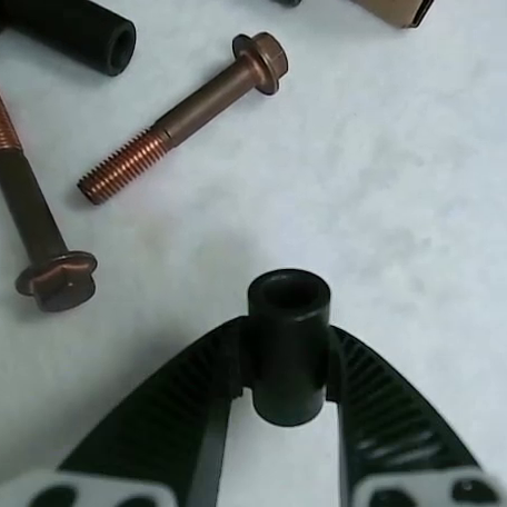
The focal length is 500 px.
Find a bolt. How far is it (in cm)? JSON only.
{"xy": [258, 67], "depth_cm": 15.9}
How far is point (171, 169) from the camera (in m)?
0.158
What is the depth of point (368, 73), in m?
0.179
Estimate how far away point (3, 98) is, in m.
0.154
